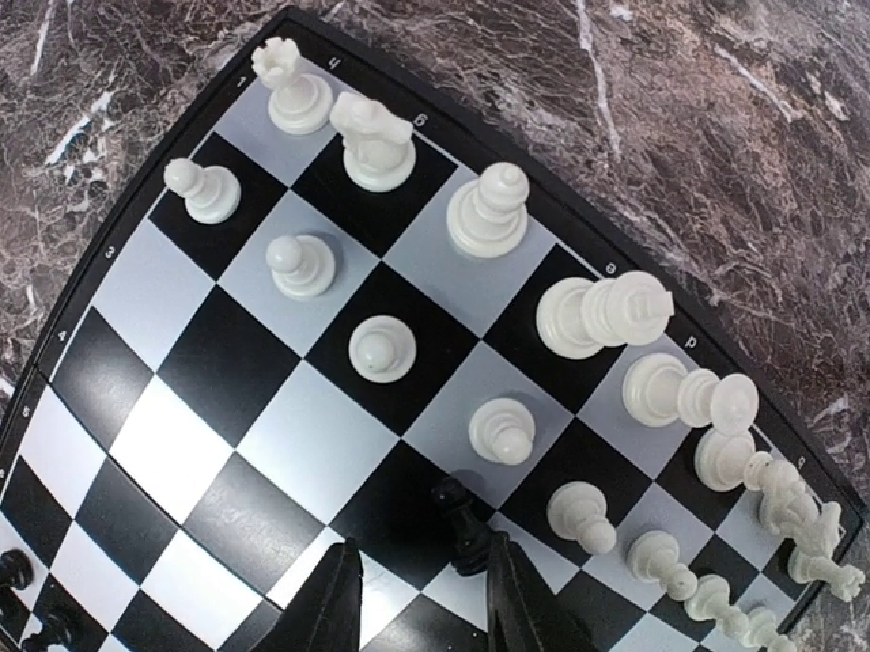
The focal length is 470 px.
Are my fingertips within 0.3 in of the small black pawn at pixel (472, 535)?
No
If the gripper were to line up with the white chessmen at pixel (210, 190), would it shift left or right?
Left
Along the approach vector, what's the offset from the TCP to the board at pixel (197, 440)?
2.8 cm
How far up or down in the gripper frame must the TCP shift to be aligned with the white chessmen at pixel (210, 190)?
Up: 7.2 cm
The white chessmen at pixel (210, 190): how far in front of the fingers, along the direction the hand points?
4.9 cm
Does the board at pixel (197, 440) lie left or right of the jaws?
Left
